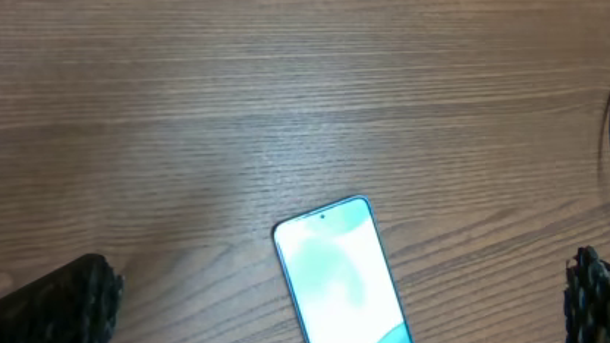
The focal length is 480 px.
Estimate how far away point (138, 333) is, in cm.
30.7
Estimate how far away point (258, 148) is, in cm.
35.0
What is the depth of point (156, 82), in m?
0.333
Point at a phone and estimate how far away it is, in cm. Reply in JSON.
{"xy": [349, 310], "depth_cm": 34.6}
